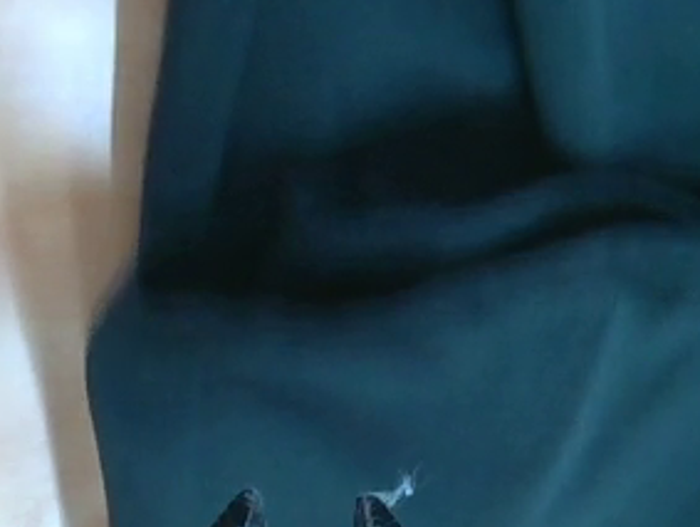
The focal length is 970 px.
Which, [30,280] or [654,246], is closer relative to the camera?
[30,280]

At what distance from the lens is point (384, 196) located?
7.01 inches

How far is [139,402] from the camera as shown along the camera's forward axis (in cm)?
17.1

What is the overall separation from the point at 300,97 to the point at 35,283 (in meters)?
0.056

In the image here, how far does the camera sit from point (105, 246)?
171 millimetres

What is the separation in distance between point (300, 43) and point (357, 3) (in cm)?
1.2

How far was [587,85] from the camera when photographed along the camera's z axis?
188mm

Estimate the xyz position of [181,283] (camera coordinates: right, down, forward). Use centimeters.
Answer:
(-3.0, 0.4, 17.3)

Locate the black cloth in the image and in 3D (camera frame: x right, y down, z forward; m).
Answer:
(545, 85), at (0.036, -0.033, 0.188)

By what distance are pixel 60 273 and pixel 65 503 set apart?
51mm

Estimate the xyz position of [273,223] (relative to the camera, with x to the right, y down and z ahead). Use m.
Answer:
(-0.014, -0.007, 0.174)

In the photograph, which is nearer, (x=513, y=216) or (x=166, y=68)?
(x=166, y=68)

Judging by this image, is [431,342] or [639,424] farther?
[639,424]

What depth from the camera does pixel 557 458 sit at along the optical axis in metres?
0.213

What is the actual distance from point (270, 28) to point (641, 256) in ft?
0.287

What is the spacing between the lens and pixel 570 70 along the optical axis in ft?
0.610

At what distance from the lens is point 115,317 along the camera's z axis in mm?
172

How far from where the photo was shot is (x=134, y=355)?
0.555ft
